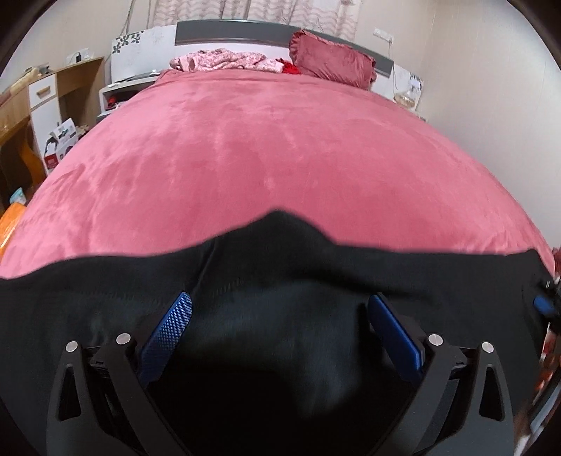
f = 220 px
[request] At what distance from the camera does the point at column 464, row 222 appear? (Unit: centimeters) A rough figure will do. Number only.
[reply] 24
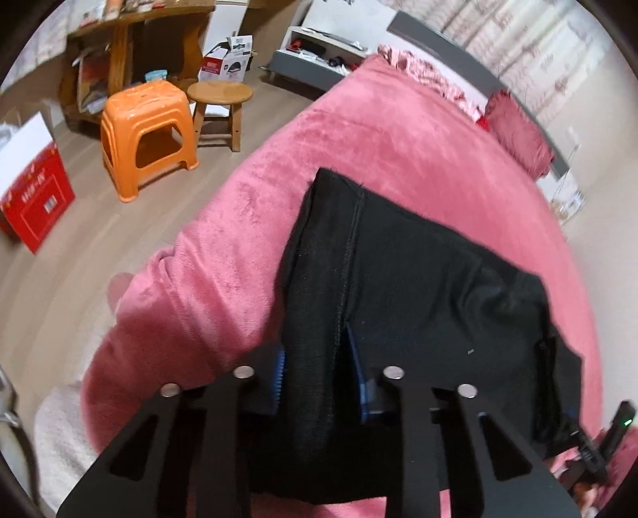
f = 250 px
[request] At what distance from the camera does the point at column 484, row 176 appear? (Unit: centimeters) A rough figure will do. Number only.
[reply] 42
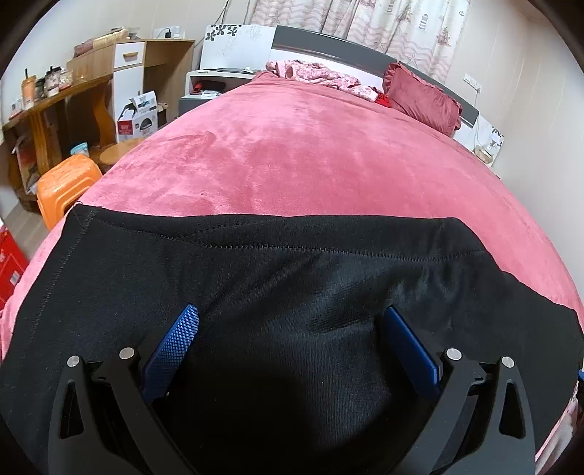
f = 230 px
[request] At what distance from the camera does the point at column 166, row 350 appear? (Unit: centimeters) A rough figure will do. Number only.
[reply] 7
